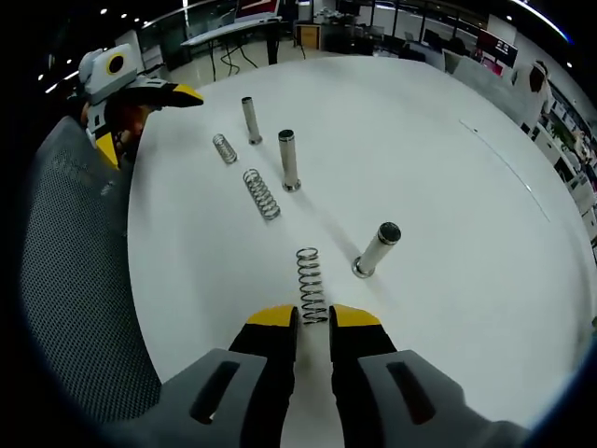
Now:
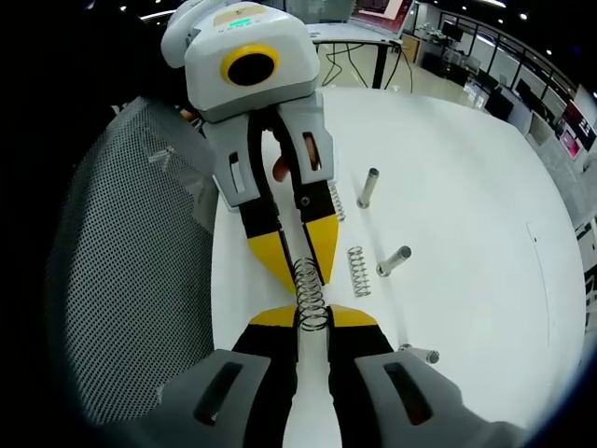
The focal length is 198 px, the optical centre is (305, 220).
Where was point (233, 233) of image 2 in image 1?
[139, 214]
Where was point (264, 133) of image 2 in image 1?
[163, 130]
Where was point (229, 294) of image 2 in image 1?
[141, 270]
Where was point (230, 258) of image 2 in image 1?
[138, 235]
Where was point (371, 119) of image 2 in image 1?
[259, 85]
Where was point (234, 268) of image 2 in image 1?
[142, 243]
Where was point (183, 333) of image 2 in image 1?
[116, 334]
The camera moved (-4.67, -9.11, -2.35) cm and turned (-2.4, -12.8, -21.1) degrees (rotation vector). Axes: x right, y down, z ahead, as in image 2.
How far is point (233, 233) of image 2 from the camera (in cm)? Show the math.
Same point in image 1: (139, 214)
Lens distortion: too large to triangulate
Depth by eye: about 22.5 cm
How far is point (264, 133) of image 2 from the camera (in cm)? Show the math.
Same point in image 1: (163, 130)
Lens distortion: too large to triangulate
Depth by eye: about 32.0 cm
